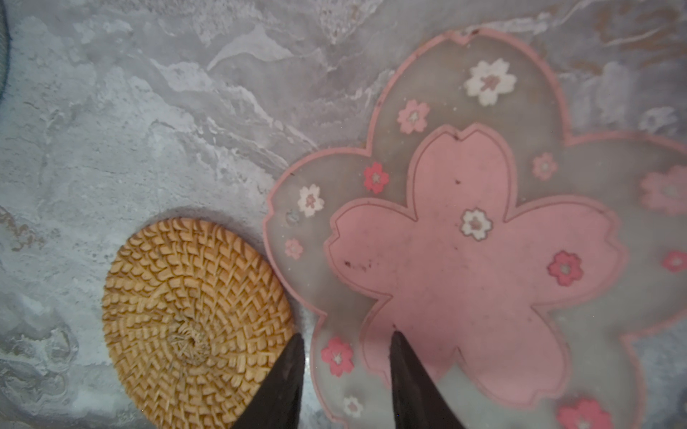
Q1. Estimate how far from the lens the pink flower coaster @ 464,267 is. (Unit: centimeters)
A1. Roughly 8.9 cm from the viewpoint.

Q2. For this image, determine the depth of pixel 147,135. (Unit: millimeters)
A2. 113 mm from the camera.

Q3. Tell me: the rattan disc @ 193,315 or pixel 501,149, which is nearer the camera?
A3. I'd say pixel 501,149.

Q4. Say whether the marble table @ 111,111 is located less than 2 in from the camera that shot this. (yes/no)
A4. no

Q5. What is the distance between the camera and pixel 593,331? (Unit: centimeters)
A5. 8.3 cm or so.

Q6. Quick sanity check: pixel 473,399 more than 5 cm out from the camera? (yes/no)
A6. yes

